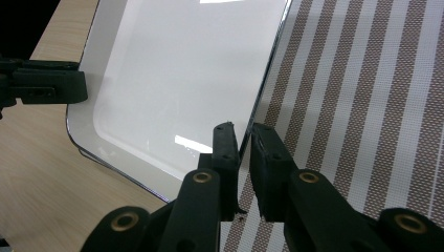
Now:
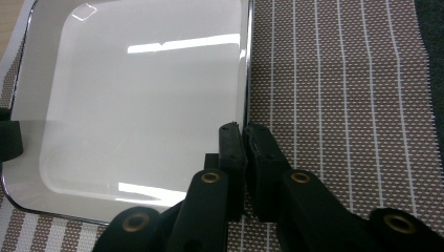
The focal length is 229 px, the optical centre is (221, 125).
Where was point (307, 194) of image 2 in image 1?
on the gripper
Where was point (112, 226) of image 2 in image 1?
on the gripper
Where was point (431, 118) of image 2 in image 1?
out of view
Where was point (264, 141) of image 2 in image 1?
on the gripper
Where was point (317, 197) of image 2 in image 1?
on the gripper
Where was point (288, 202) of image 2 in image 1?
on the gripper
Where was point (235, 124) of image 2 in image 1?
on the gripper
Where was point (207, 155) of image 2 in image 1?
on the gripper
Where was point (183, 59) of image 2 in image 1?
out of view
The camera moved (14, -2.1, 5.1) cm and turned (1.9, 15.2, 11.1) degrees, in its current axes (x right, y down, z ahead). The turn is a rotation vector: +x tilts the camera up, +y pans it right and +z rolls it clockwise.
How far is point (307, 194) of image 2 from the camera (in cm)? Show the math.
Same point in image 1: it moves with the camera, so can't triangulate
Estimated depth ≈ 6.1 cm
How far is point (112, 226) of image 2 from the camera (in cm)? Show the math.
Same point in image 1: it moves with the camera, so can't triangulate
Estimated depth ≈ 5.3 cm
